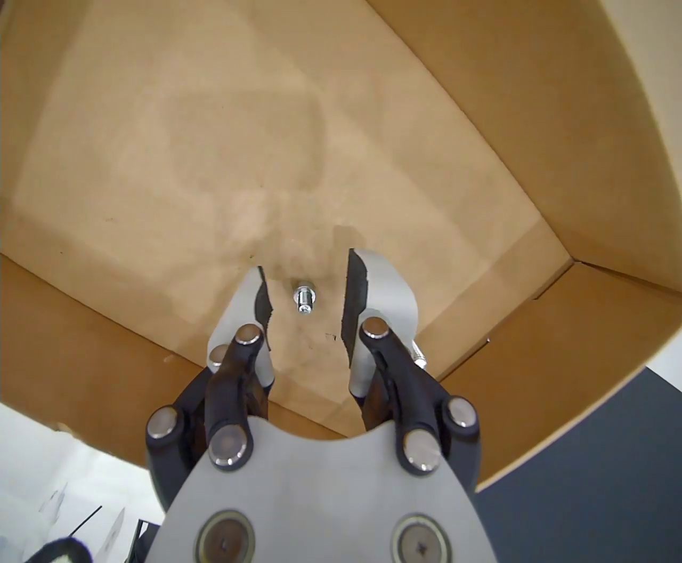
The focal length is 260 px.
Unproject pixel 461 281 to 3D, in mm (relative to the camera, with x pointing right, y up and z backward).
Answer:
(80, -5, -151)

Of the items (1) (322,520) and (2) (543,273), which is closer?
(1) (322,520)

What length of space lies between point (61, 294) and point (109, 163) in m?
0.081

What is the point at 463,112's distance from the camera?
114 mm

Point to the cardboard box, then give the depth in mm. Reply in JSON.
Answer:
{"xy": [160, 133], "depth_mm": 111}

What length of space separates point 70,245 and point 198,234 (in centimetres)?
6.7

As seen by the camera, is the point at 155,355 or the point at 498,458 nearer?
the point at 498,458

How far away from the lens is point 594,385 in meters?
0.111

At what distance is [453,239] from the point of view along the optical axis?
0.459 feet

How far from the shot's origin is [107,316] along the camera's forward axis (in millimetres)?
145

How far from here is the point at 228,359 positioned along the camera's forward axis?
0.079 metres

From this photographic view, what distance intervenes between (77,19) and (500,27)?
159 millimetres

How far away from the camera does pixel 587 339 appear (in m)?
0.123

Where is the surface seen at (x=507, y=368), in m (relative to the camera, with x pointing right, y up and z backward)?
(0.108, -0.057, -0.148)

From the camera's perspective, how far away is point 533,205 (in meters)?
0.135

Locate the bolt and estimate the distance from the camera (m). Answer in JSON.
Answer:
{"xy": [303, 299], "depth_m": 0.134}

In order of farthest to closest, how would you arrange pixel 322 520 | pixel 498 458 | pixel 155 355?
pixel 155 355, pixel 498 458, pixel 322 520

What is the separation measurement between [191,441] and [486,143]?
0.546ft

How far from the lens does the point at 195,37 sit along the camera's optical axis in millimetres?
97
